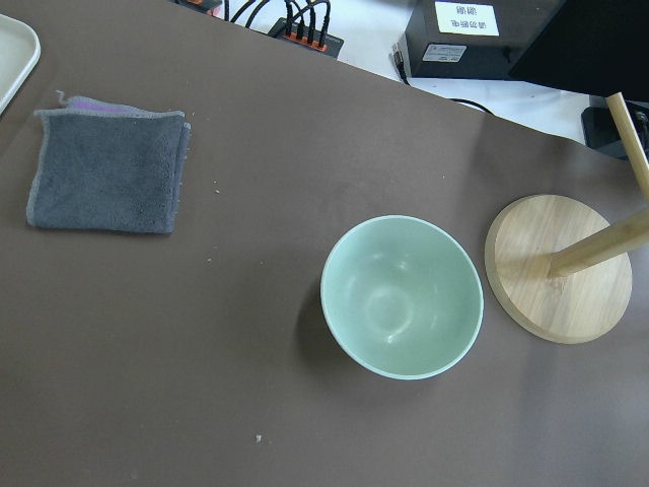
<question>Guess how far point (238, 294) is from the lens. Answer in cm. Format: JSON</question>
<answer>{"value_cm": 41.6}</answer>
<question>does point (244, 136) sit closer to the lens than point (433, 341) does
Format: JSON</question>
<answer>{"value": false}</answer>
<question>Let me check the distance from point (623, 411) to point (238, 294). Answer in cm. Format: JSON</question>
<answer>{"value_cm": 36.7}</answer>
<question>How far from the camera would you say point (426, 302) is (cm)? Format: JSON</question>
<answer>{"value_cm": 41.8}</answer>
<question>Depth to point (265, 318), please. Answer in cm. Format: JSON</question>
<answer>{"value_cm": 41.3}</answer>
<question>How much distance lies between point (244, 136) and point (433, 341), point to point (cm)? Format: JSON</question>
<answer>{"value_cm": 26.5}</answer>
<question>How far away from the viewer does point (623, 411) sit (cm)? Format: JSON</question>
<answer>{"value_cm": 42.9}</answer>
